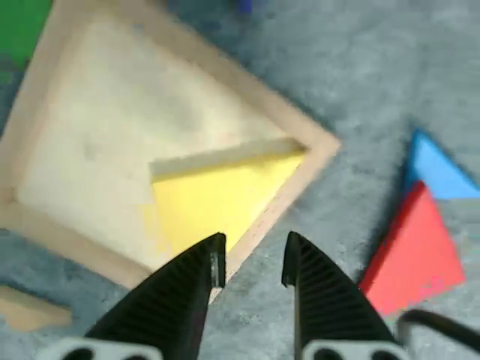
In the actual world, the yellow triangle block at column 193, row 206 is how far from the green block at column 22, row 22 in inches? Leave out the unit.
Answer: 3.9
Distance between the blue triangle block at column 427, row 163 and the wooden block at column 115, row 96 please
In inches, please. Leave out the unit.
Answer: 5.4
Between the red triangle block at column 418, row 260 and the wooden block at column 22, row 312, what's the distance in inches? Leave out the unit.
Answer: 8.2
